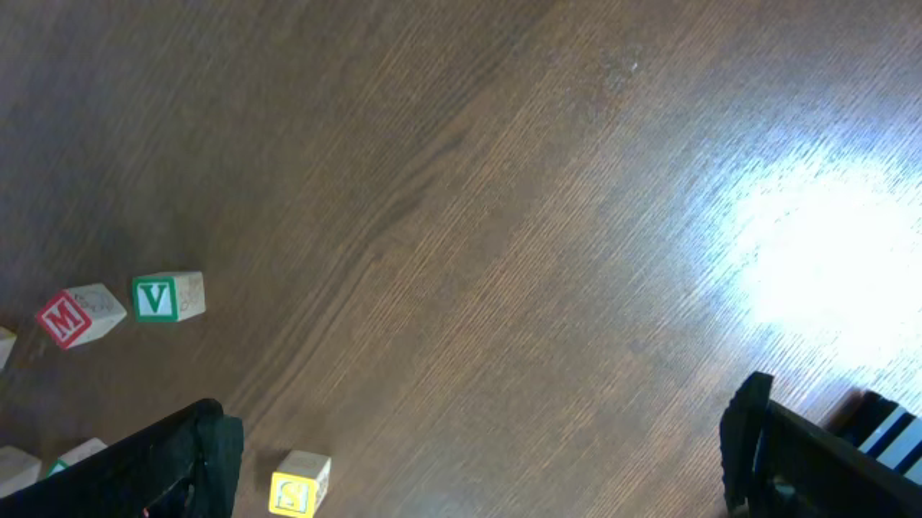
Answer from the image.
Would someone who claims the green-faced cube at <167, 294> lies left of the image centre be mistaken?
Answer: no
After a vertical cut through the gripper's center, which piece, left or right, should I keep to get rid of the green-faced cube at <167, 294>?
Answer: right
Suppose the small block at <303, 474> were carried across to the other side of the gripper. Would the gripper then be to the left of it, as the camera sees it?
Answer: yes
